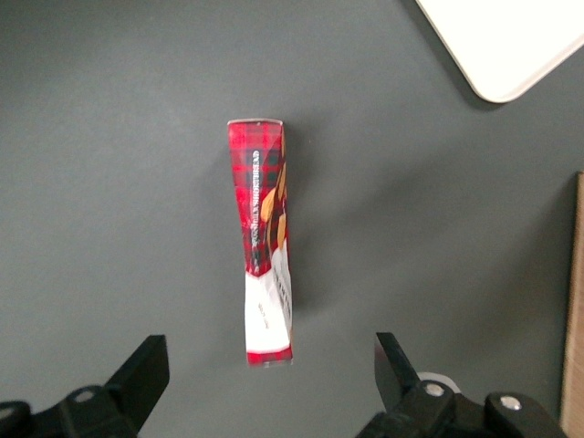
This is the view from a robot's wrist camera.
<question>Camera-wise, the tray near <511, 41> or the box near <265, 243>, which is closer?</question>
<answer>box</answer>
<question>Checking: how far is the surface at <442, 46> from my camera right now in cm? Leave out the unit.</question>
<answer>35.1</answer>
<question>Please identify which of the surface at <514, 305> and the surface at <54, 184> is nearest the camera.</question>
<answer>surface at <54, 184></answer>
